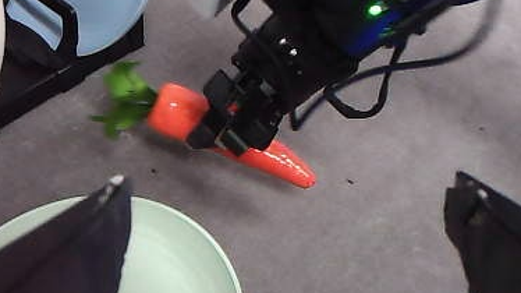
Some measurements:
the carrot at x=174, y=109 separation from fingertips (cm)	39.7
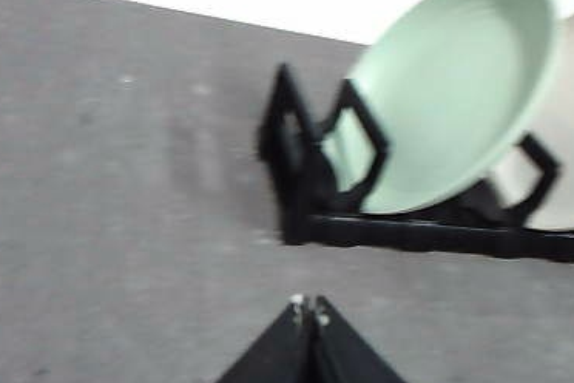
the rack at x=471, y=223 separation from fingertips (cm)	39.7
